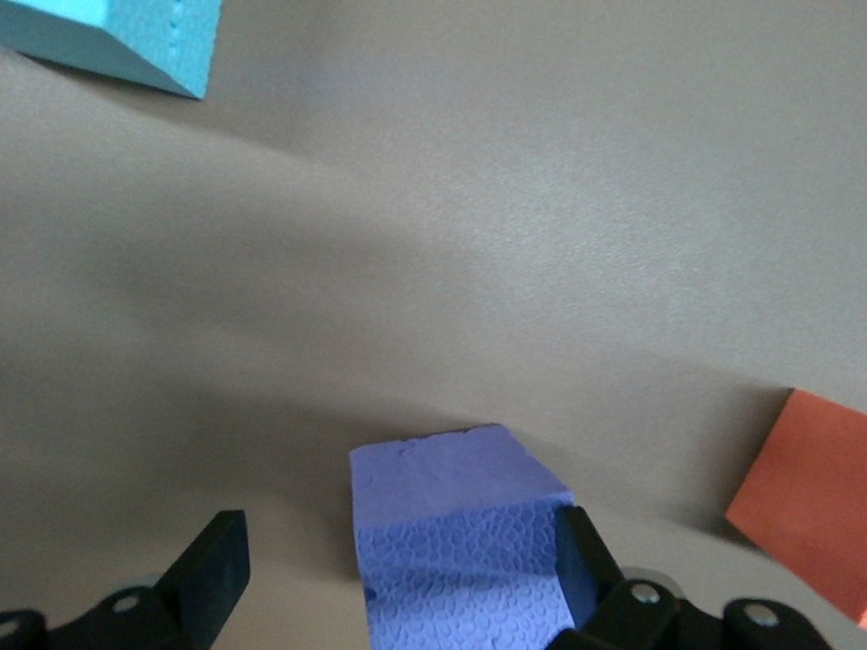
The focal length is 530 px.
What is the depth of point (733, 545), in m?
0.214
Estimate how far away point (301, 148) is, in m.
0.176
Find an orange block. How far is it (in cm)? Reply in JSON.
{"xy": [799, 504], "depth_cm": 18.4}
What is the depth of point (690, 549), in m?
0.212
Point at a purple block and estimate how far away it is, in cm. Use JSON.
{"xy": [453, 508], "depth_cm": 14.0}
